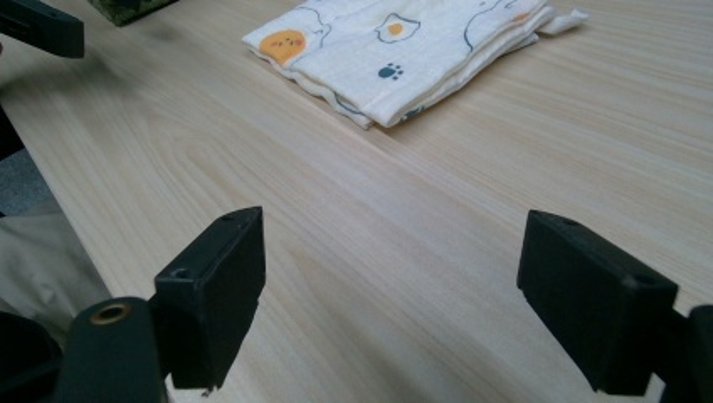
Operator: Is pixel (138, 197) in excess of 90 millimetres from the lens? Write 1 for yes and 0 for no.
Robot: 1
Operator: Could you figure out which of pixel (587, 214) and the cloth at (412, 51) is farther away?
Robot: The cloth at (412, 51).
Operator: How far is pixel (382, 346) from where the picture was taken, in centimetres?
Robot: 13.0 centimetres.
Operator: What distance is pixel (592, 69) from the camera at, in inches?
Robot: 8.0 inches.
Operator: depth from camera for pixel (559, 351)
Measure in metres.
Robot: 0.121 metres.
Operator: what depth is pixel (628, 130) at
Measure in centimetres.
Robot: 17.3 centimetres.
